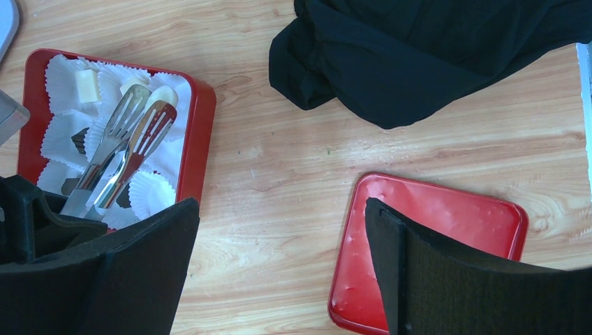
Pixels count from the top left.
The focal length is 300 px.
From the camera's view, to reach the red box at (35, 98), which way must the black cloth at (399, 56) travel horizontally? left
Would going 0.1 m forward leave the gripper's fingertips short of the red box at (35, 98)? yep
